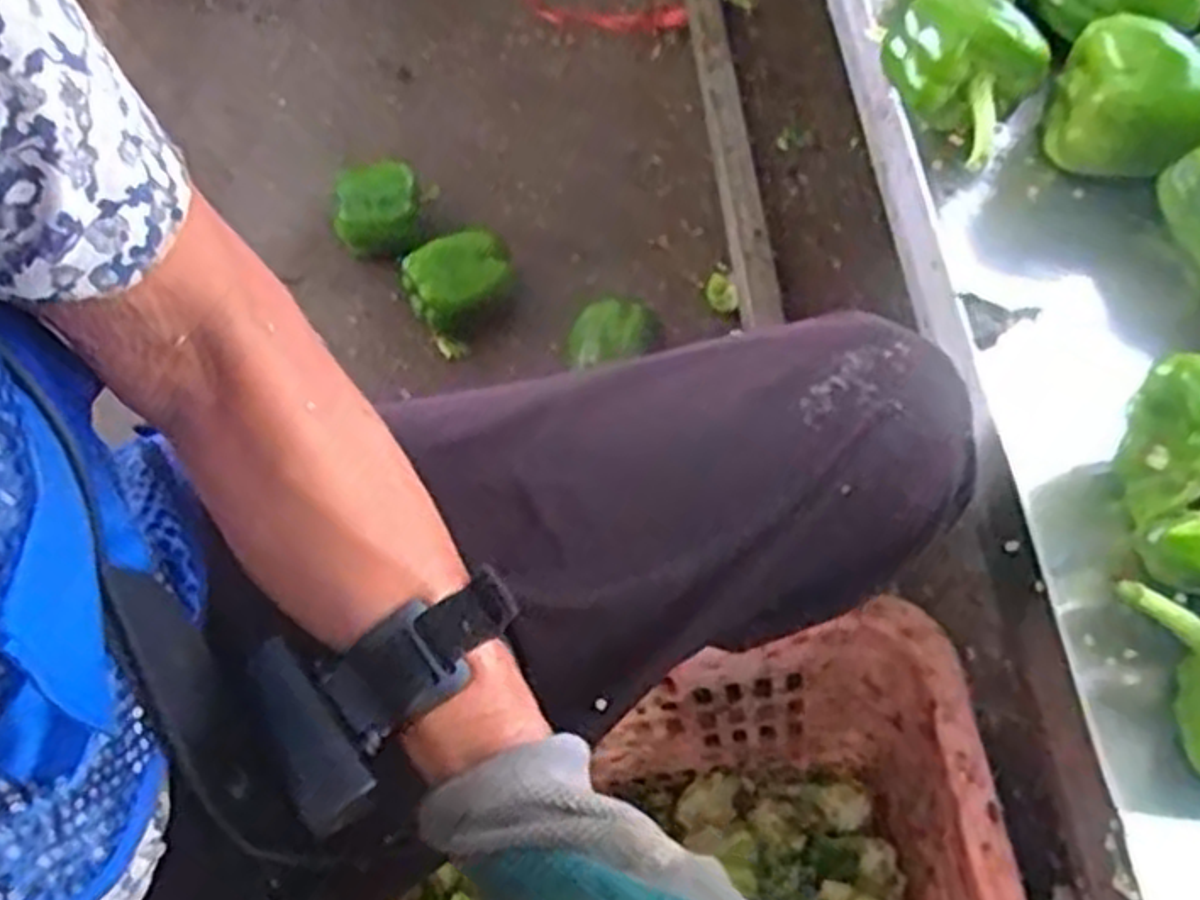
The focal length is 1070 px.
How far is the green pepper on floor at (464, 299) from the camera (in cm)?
95.8
